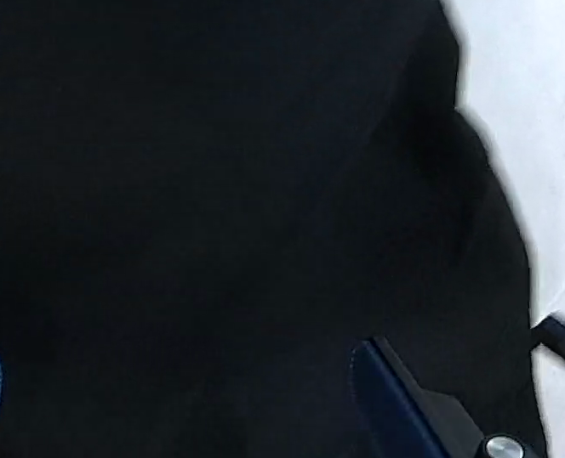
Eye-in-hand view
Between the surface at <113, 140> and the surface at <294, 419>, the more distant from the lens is the surface at <294, 419>.
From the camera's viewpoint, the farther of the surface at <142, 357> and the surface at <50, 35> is the surface at <142, 357>.
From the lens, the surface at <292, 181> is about 16.4cm away.
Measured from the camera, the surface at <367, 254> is 19.7cm away.
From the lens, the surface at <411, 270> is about 21.6cm away.
